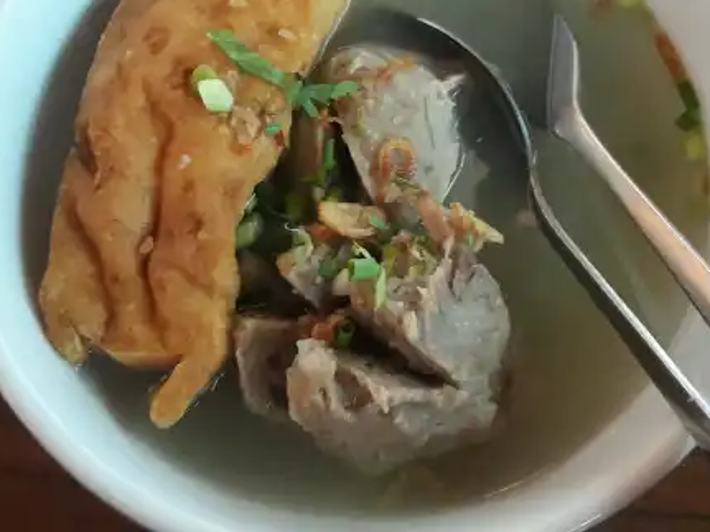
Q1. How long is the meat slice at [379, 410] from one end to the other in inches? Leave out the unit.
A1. 1.4

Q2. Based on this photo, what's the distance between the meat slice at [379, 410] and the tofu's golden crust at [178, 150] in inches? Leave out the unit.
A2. 2.4

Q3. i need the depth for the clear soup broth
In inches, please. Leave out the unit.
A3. 14.9

